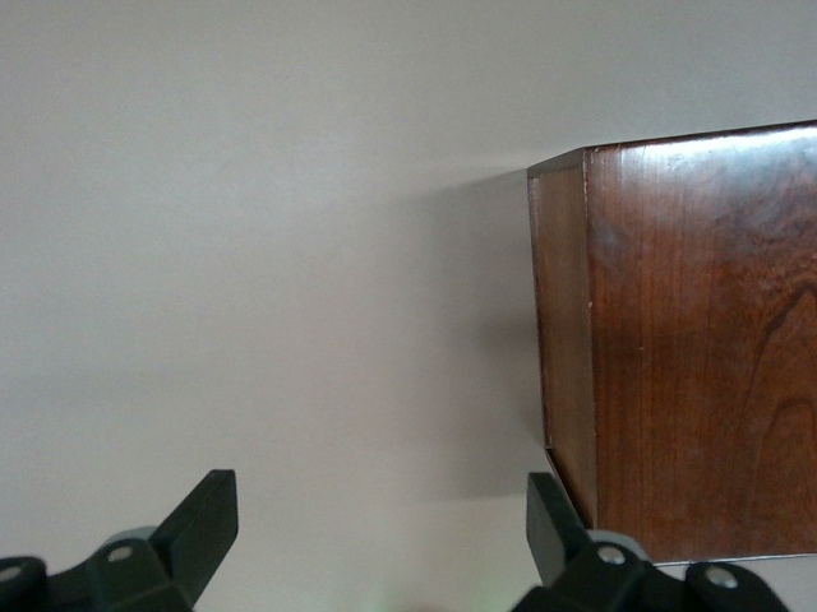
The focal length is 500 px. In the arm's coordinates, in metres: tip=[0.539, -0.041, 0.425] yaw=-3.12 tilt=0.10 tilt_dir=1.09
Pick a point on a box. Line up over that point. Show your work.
Box: pixel (689, 344)
Where the gripper would land: (420, 301)
Error right in the picture ≈ 0.210 m
Error up in the picture ≈ -0.003 m
Picture right, in the arm's axes = (cos(yaw), sin(yaw)) = (cos(-3.12), sin(-3.12)) = (-1.000, -0.022)
Picture up, in the arm's axes = (-sin(yaw), cos(yaw)) = (0.022, -1.000)
Move = error right · picture right + error up · picture up = 0.210 · (-1.000, -0.022) + (-0.003) · (0.022, -1.000) = (-0.210, -0.002) m
Target = tip + move = (0.539, -0.041) + (-0.210, -0.002) = (0.329, -0.043) m
Distance to move = √((-0.210)² + (-0.002)²) = 0.210 m
Already lined up (within 0.02 m)? 0.210 ≥ 0.02, so no
